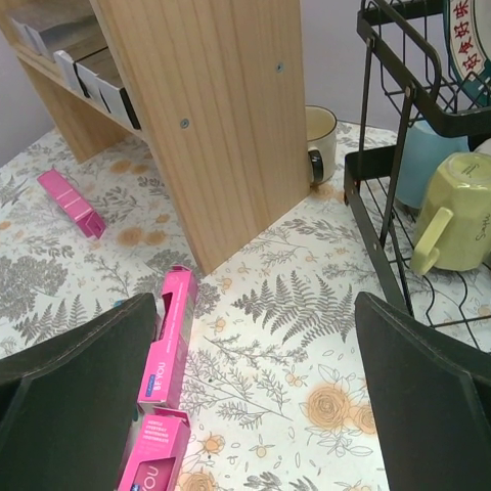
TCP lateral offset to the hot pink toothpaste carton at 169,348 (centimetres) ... 9 to the left
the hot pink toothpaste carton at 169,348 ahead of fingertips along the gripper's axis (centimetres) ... 11
